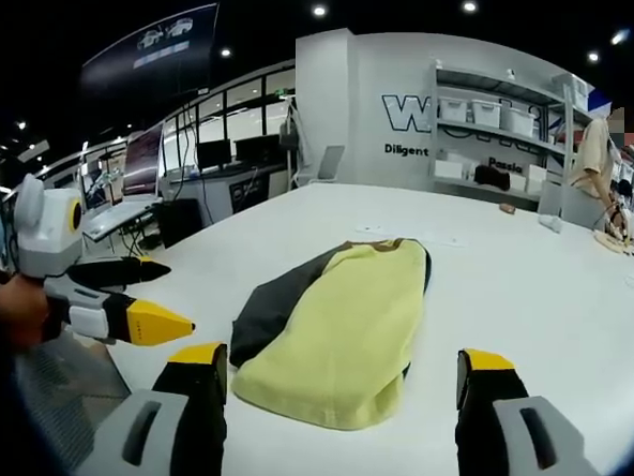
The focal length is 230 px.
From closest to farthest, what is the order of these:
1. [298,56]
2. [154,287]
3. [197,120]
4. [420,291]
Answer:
[420,291], [154,287], [298,56], [197,120]

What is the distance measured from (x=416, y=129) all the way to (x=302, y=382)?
108.17 inches

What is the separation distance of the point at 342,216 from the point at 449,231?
322 millimetres

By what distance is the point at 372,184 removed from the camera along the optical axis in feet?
8.900

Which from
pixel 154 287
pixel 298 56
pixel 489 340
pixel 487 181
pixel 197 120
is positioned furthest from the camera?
pixel 197 120

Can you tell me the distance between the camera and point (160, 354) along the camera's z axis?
0.732ft

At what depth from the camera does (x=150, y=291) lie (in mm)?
360

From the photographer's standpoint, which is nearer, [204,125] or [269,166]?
[269,166]

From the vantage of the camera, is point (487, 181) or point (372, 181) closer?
point (487, 181)

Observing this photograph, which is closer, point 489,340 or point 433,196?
point 489,340

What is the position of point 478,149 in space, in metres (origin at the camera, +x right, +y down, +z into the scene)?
(1.820, -1.050, 1.972)

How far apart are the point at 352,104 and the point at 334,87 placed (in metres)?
0.305

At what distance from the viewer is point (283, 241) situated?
53.5 cm

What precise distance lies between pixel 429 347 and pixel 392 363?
81 millimetres

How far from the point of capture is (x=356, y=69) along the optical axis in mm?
2210

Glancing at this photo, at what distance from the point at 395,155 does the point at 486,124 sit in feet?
3.911

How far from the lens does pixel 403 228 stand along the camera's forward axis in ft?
1.875

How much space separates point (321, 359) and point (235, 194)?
2.220 meters

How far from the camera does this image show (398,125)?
231.6 cm

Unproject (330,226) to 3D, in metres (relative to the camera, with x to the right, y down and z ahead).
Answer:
(0.036, -0.030, 0.611)

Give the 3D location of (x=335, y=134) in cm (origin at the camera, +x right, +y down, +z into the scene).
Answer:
(19.9, -119.4, 241.5)

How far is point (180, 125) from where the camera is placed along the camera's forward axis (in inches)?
178.77

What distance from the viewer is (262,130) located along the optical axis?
3.582 m
